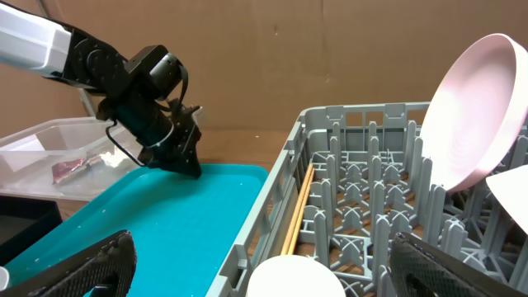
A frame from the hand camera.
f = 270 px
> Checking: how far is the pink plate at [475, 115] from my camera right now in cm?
About 30.5 cm
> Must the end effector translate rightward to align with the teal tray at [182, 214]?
No
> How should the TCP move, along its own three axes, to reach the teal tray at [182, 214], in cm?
Left by 12.6 cm, then down by 19.8 cm, then forward by 26.6 cm
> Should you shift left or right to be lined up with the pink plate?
Right
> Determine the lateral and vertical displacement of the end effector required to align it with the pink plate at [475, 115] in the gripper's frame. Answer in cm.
Right by 24.5 cm, then down by 2.2 cm
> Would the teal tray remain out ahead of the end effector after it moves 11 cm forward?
Yes
